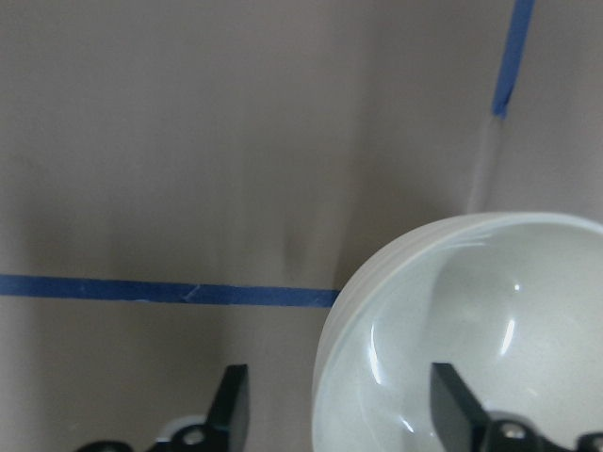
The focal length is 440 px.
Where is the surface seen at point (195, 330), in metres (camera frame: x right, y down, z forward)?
(-0.053, 0.050, 0.213)

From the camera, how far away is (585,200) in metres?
0.231

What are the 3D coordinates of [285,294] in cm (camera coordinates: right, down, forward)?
(-0.9, 3.3, 21.6)

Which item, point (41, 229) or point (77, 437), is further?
point (77, 437)

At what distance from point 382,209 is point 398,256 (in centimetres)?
4.7

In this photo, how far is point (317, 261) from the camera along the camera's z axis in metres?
0.214

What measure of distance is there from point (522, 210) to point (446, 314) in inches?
2.64

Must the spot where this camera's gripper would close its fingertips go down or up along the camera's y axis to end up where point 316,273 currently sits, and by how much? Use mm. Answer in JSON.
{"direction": "up", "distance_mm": 35}

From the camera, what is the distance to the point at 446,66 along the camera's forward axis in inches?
7.90

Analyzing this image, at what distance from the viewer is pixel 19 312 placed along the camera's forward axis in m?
0.197

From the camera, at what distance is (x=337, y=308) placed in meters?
0.176

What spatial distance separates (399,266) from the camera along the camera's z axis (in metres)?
0.152

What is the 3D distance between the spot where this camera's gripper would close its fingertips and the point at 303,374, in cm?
7.2

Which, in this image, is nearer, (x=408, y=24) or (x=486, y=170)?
(x=408, y=24)

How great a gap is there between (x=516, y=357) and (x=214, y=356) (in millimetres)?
155

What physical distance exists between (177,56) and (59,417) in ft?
0.589

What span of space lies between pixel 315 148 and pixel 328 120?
1.4 cm

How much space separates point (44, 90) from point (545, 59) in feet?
0.733

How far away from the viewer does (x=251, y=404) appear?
0.228 metres

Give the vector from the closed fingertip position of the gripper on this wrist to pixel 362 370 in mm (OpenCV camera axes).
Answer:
(17, 14, 58)

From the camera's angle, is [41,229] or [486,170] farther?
[486,170]

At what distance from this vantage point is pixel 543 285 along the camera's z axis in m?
0.210

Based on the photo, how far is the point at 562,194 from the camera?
0.228m

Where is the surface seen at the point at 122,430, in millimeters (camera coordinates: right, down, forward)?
(-92, 102, 220)

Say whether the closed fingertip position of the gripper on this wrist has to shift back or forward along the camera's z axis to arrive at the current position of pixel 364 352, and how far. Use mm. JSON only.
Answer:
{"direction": "forward", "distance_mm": 57}
